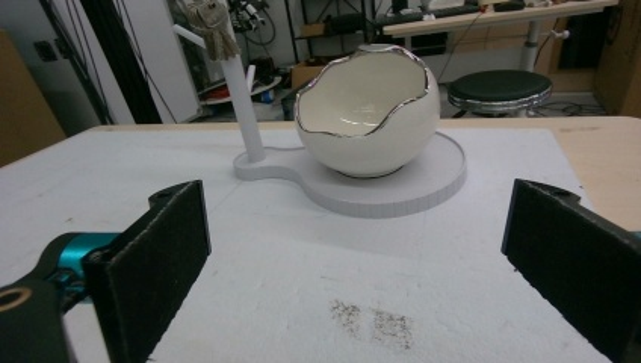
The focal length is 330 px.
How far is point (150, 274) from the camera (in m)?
0.07
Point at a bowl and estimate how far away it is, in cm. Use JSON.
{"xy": [368, 106], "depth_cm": 33.7}
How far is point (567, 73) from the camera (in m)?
2.14
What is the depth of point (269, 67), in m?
3.37
